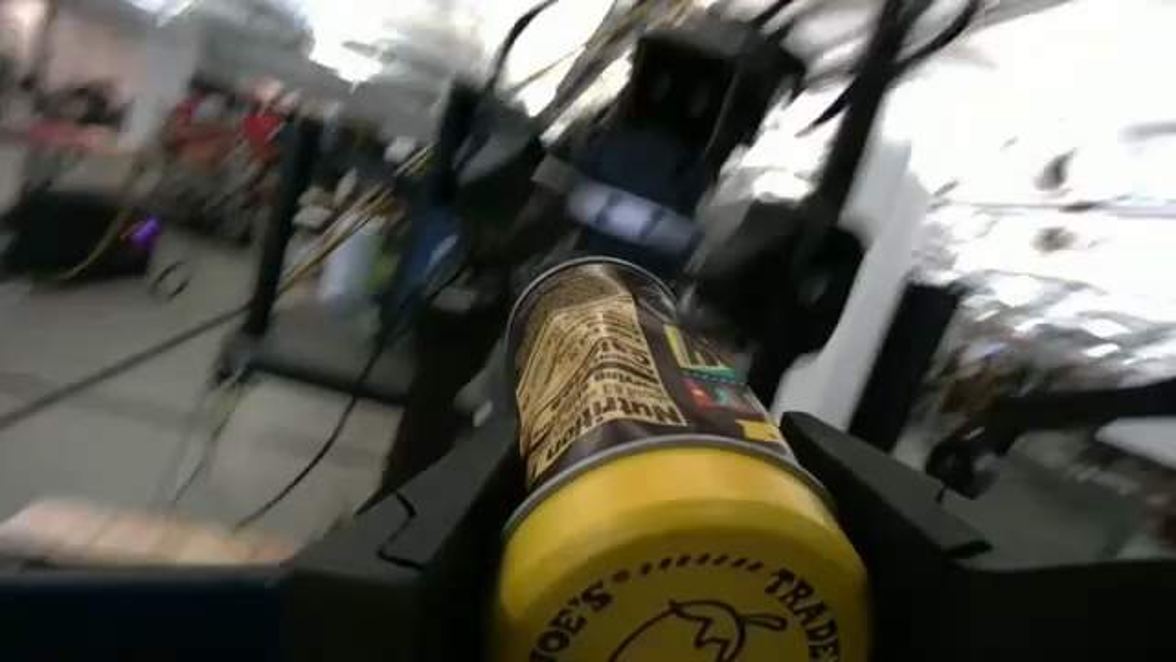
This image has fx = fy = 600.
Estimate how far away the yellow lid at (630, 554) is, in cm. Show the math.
True size ≈ 3.9 cm
Edges: (504, 554), (855, 554)
Apparent size = 855 − 504 = 351 px
Distance = focal length × true size ÷ apparent size = 600 × 3.9 ÷ 351 = 6.7 cm
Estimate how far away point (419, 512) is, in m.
0.07
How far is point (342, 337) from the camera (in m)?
1.24
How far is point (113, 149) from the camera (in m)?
4.39
